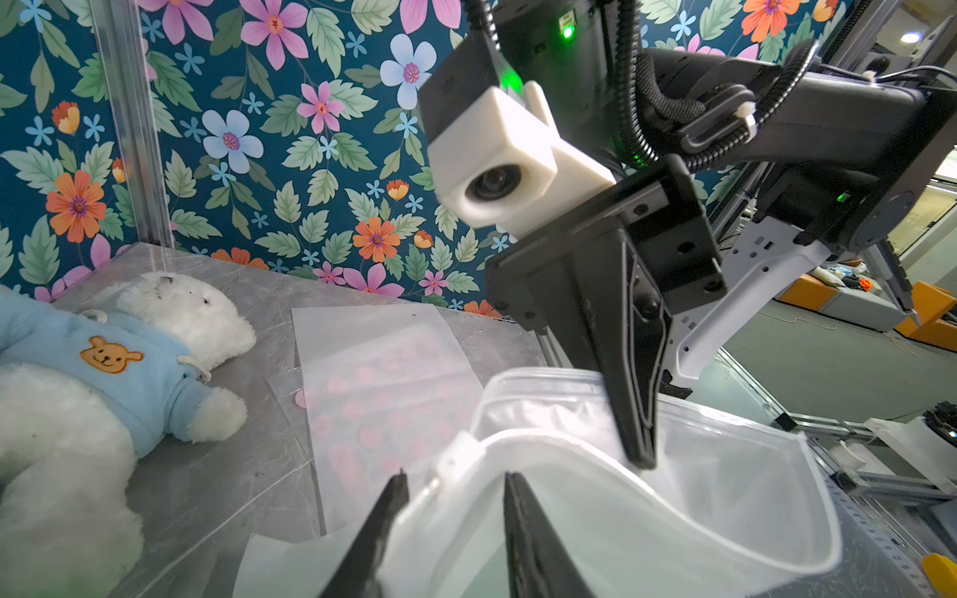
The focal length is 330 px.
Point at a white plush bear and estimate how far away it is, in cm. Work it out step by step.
Pixel: (101, 374)
Edges: (127, 284), (127, 571)
Span in pixels = 571 − 284 = 287 px
Actual span ≈ 23.9 cm
Distance = focal length × actual span ÷ span in pixels = 330 × 23.9 ÷ 287 = 27.5 cm
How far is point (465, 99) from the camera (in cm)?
10.2
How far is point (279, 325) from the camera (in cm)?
49.8
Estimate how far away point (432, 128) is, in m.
0.110
